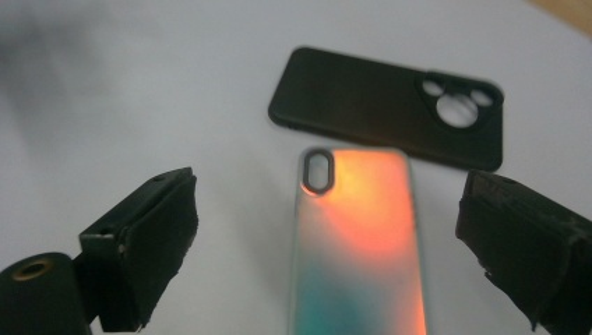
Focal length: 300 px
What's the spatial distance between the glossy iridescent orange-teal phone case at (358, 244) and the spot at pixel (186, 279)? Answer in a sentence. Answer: The segment joining the glossy iridescent orange-teal phone case at (358, 244) and the spot at pixel (186, 279) has a length of 10.3 centimeters.
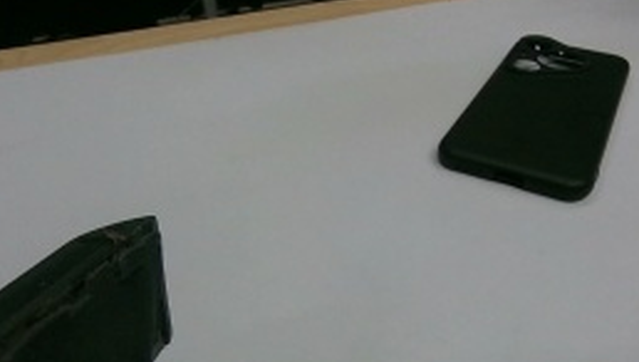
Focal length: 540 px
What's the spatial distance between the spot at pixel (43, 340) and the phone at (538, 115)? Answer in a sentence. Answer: The segment joining the spot at pixel (43, 340) and the phone at (538, 115) has a length of 27.3 centimeters.
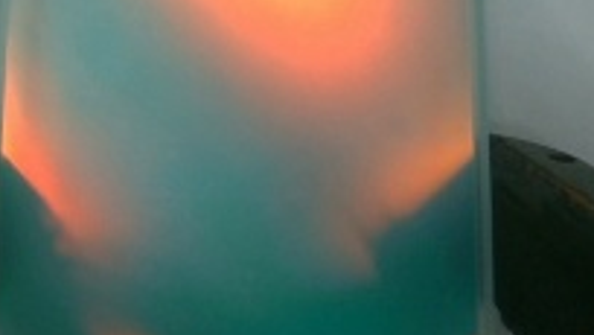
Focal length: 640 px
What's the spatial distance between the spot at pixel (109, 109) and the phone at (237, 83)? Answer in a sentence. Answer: The segment joining the spot at pixel (109, 109) and the phone at (237, 83) has a length of 1.8 centimeters.
